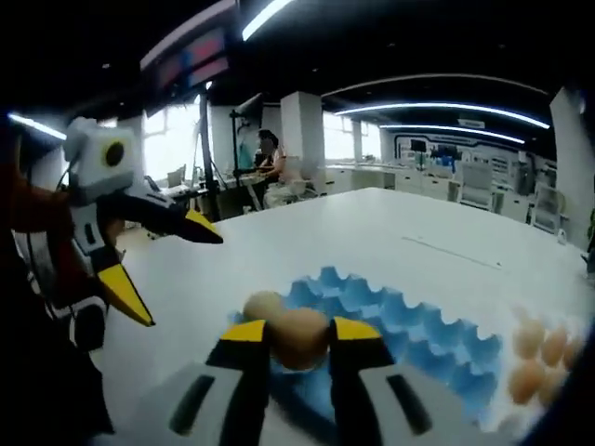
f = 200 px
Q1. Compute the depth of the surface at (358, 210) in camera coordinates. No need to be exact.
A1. 0.6 m

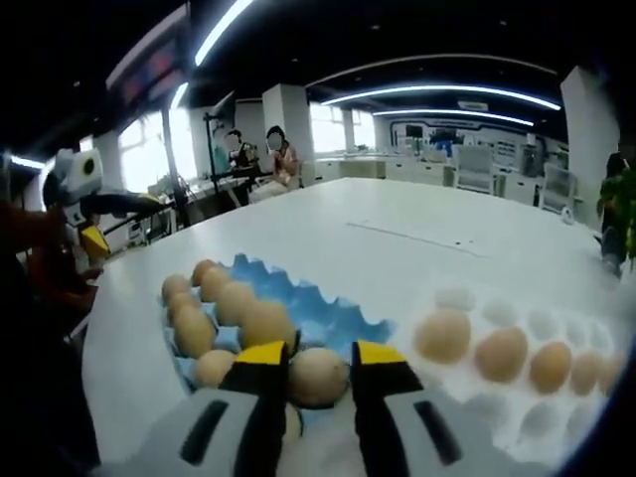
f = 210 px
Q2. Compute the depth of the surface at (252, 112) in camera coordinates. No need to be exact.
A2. 4.1 m

